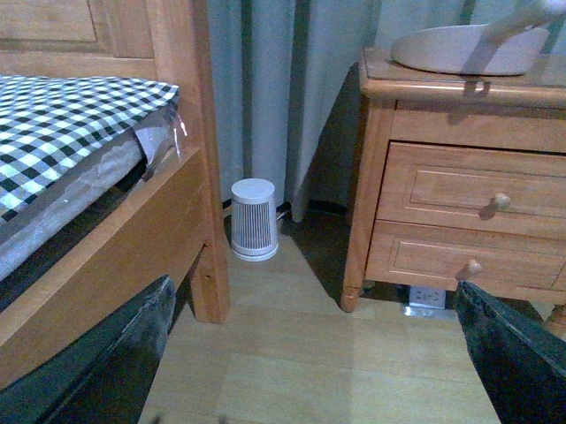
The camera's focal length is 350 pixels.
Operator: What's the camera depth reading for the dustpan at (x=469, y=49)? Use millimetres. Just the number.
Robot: 496
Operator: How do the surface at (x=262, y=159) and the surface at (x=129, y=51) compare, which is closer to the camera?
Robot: surface at (x=129, y=51)
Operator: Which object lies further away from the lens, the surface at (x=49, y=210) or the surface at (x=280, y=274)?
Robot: surface at (x=280, y=274)
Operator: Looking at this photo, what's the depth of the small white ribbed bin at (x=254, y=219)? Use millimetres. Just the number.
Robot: 877
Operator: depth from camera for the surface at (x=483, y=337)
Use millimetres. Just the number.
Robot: 89
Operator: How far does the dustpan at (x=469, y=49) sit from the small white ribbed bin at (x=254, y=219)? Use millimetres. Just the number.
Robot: 563
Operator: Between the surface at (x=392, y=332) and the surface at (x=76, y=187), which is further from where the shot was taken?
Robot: surface at (x=392, y=332)
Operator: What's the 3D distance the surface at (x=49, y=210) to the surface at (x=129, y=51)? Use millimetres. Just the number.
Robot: 284
